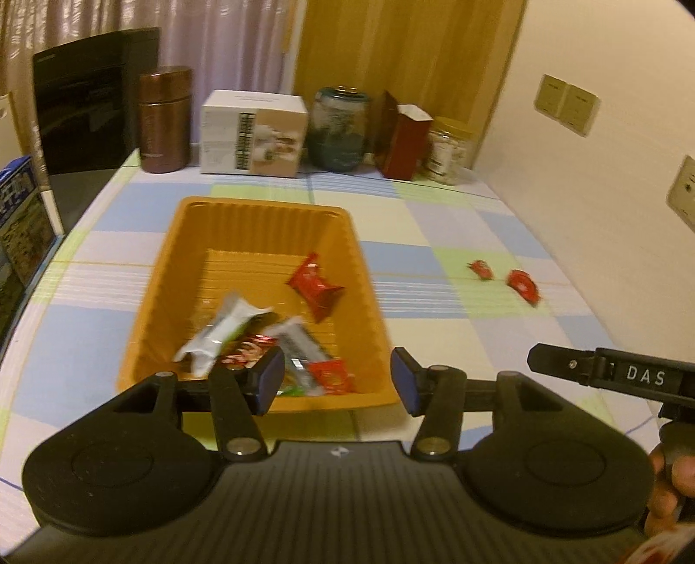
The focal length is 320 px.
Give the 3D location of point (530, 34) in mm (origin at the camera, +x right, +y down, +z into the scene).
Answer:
(464, -581, 513)

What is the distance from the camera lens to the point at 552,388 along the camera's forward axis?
1.051 feet

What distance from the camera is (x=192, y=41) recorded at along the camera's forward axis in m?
1.079

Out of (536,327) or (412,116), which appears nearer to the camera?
(536,327)

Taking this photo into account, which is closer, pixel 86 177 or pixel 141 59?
pixel 141 59

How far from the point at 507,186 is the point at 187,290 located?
28.45 inches

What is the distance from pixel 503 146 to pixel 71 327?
91.1cm

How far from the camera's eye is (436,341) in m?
0.355

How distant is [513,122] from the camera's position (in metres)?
0.645

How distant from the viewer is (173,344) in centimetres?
26.8

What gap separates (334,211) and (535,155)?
0.513m

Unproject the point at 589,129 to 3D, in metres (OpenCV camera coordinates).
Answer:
(0.478, -0.275, 0.430)

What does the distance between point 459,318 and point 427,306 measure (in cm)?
4.6

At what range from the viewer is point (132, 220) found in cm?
41.6

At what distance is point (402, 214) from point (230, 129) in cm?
33.9

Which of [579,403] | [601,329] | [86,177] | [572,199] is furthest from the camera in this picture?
[86,177]

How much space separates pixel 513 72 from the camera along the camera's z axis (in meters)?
0.604

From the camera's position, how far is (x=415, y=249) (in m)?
0.486

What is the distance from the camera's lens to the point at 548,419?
0.060 meters

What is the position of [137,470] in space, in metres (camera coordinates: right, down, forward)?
(-0.039, 0.038, 0.045)

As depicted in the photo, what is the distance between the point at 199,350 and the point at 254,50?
1423mm

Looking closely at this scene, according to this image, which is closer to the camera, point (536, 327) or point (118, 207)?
point (536, 327)

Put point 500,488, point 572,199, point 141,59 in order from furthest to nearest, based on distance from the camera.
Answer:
1. point 141,59
2. point 572,199
3. point 500,488
